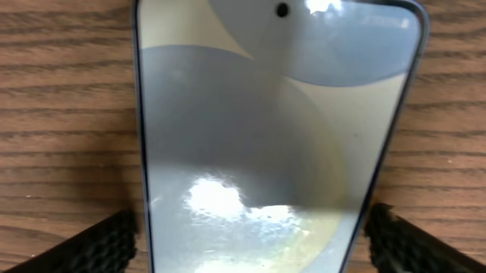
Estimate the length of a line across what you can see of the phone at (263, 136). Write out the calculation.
Actual size ≈ 8.0 cm
Edges: (141, 136), (390, 136)
Size in the image = 390 - 141 = 249 px
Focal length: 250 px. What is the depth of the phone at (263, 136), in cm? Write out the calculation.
Depth = focal length × actual size / size in the image = 250 × 8.0 / 249 = 8.0 cm
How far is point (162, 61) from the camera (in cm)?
6.7
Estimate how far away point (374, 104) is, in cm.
7.3
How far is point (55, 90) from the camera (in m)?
0.076
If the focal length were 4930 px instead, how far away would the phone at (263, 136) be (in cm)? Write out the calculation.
Depth = focal length × actual size / size in the image = 4930 × 8.0 / 249 = 158.4 cm
